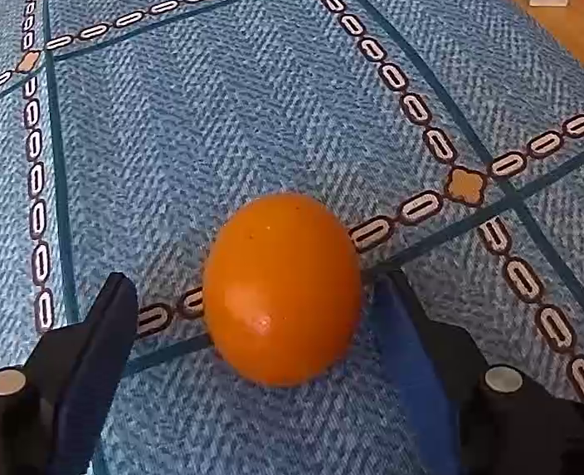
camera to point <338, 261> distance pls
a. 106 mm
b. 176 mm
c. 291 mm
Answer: a. 106 mm
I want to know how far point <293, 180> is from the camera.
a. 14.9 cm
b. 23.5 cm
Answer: a. 14.9 cm
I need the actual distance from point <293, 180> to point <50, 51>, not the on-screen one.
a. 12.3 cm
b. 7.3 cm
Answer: a. 12.3 cm
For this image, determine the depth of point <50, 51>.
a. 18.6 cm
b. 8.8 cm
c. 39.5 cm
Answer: a. 18.6 cm
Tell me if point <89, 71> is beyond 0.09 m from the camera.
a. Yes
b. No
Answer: a. Yes
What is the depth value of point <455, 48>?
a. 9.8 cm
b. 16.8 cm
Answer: b. 16.8 cm
